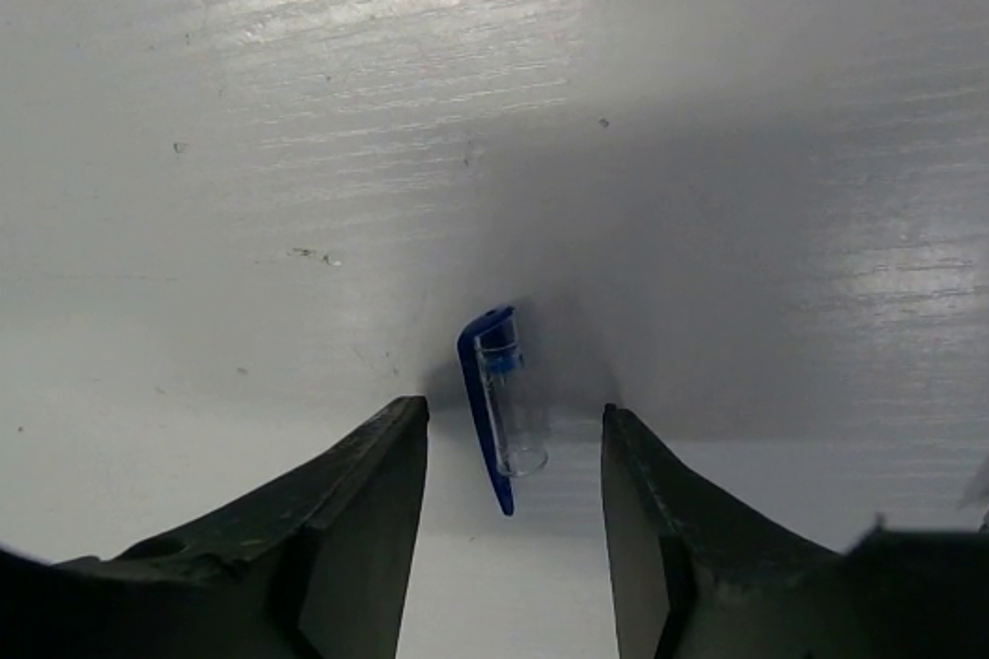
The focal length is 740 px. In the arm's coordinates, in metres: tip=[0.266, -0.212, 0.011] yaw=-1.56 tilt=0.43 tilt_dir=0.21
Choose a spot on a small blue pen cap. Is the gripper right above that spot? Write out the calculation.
Small blue pen cap: pixel (501, 407)
Where the gripper would land: (511, 409)
Gap right in the image ≈ -0.002 m
Gap up in the image ≈ 0.000 m
Image right, in the arm's axes = (cos(yaw), sin(yaw)) = (cos(-1.56), sin(-1.56)) = (0.011, -1.000)
Image up, in the arm's axes = (-sin(yaw), cos(yaw)) = (1.000, 0.011)
Move = gap right · image right + gap up · image up = -0.002 · (0.011, -1.000) + 0.000 · (1.000, 0.011) = (0.000, 0.002) m
Target = tip + move = (0.266, -0.212) + (0.000, 0.002) = (0.266, -0.210) m
Length of the move = √(0.000² + 0.002²) = 0.002 m
Lined up (within 0.02 m)? 0.002 < 0.02, so yes
